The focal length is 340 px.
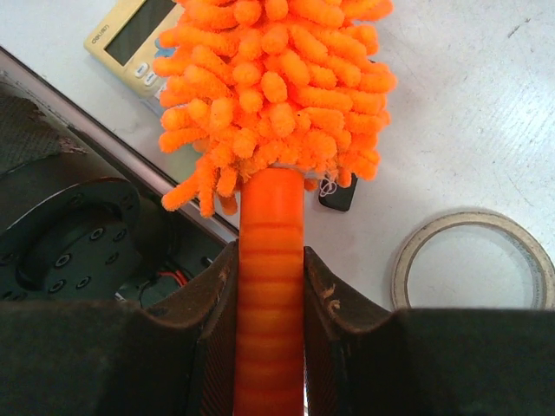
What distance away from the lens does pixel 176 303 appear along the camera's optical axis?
8.1cm

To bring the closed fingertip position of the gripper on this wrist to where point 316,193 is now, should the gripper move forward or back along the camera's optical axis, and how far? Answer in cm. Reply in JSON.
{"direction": "forward", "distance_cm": 8.2}

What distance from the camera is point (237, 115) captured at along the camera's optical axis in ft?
0.37

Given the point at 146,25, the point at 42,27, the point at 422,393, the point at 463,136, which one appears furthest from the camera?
the point at 42,27

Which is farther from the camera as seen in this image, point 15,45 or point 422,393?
point 15,45

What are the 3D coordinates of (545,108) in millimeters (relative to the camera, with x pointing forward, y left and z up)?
(217, -171, 66)

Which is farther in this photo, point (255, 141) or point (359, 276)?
point (359, 276)

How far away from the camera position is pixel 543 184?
8.37 inches

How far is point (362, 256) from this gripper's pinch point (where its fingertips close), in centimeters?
9.5

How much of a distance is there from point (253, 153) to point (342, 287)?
0.173 feet

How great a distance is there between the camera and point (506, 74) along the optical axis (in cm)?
22.2

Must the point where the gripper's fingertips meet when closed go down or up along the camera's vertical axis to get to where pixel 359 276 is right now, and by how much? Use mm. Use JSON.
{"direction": "down", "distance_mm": 25}

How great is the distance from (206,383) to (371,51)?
12.0 cm

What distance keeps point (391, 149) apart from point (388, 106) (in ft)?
0.10

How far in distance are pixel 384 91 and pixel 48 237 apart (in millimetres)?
127

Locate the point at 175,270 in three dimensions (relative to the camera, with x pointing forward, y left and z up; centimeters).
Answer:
(23.0, 6.8, -4.0)

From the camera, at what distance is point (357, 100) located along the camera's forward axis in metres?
0.12

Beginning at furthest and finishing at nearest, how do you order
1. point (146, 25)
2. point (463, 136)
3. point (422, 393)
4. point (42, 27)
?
point (42, 27)
point (146, 25)
point (463, 136)
point (422, 393)

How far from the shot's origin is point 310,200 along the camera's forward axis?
232mm

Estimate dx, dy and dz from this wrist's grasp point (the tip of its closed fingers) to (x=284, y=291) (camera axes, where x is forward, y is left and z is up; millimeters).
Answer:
(-37, -4, -9)

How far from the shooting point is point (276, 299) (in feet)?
0.37

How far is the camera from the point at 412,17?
0.23m

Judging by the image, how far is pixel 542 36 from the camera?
221mm

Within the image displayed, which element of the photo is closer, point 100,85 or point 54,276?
point 54,276

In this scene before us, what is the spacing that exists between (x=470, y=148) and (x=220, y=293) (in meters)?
0.20

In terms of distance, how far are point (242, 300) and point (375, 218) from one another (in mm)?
137

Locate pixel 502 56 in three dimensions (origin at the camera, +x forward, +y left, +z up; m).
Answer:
(0.224, -0.148, 0.102)
